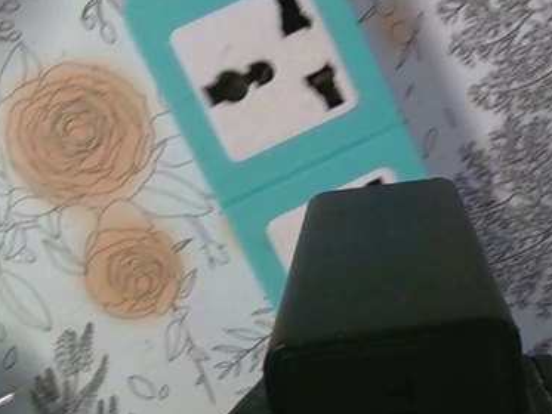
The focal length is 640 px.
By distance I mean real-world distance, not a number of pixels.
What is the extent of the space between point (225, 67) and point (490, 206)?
88 mm

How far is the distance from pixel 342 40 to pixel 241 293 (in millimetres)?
81

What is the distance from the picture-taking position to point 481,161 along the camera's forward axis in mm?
182

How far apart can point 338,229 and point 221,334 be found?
0.372ft

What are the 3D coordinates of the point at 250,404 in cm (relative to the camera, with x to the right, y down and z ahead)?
(-0.2, 2.3, 7.9)

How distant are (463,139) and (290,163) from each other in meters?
0.06

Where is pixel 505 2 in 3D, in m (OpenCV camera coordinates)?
(0.066, -0.060, 0.173)

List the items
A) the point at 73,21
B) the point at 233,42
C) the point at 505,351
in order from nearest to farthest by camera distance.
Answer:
1. the point at 505,351
2. the point at 233,42
3. the point at 73,21

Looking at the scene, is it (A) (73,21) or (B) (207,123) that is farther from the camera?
(A) (73,21)

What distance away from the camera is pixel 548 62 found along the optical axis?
175 millimetres

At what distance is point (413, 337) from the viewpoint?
6.0cm

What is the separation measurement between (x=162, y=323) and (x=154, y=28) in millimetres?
86

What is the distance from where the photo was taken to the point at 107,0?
0.18 m

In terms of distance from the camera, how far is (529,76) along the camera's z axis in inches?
6.95

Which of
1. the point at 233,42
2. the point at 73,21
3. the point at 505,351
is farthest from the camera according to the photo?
the point at 73,21

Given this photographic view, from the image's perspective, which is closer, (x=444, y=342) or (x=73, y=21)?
(x=444, y=342)

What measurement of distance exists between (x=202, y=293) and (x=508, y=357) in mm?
140

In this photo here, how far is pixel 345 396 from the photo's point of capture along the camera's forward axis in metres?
0.06

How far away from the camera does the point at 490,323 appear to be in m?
0.06

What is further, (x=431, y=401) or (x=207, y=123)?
(x=207, y=123)

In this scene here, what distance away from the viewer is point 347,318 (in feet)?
0.21

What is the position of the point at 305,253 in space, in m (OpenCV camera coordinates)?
(0.004, 0.006, 0.084)

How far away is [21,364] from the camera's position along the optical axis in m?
0.20
